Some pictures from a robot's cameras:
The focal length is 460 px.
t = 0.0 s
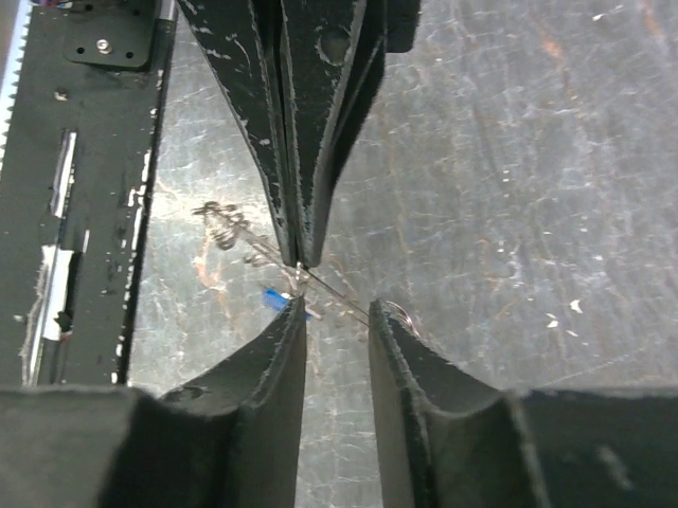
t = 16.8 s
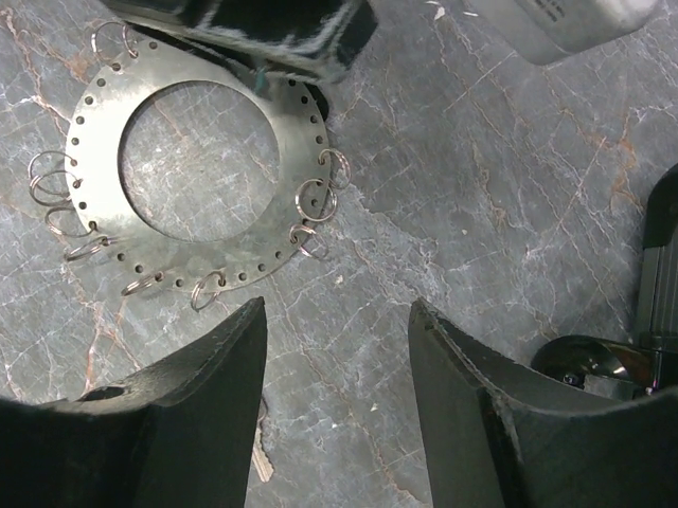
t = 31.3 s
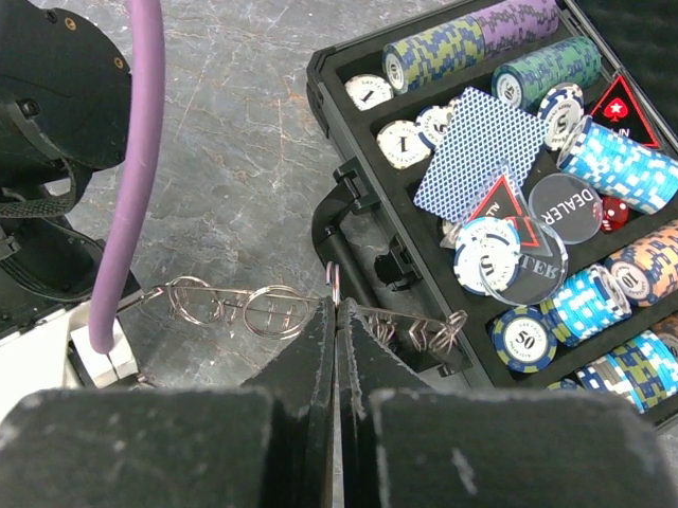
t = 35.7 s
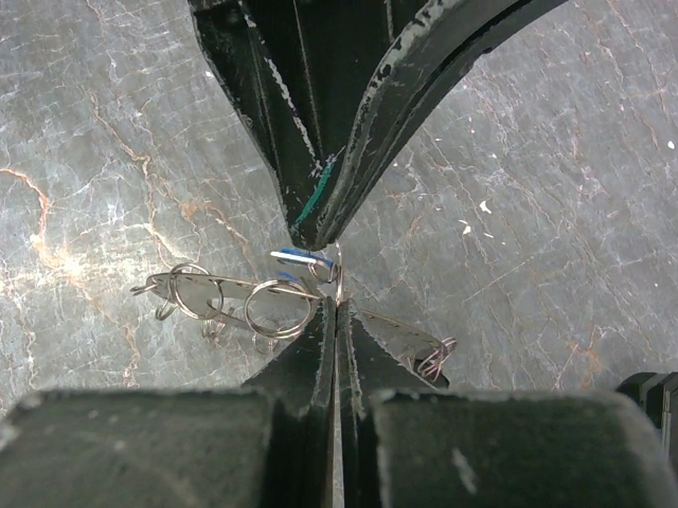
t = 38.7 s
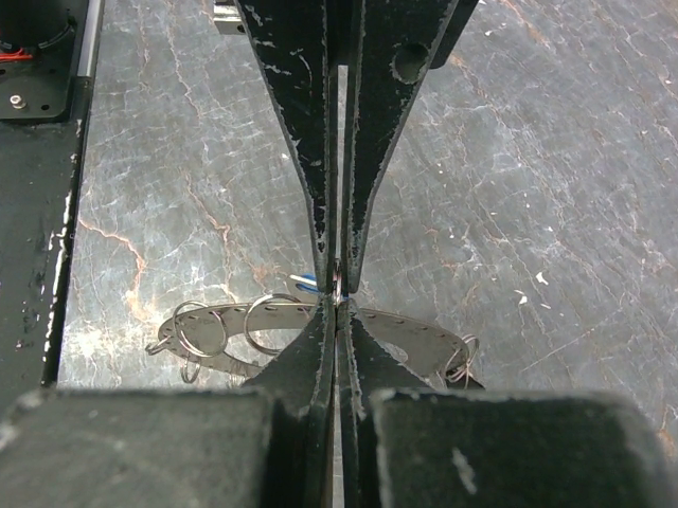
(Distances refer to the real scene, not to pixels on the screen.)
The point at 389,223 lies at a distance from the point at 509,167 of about 12.2 cm.
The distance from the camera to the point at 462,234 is 36.4 cm.
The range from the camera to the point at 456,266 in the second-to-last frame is 33.1 cm.
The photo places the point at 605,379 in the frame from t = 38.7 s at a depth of 32.4 cm.
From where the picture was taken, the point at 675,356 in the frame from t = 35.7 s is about 34.7 cm away.
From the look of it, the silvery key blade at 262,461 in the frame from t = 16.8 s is 24.9 cm from the camera.
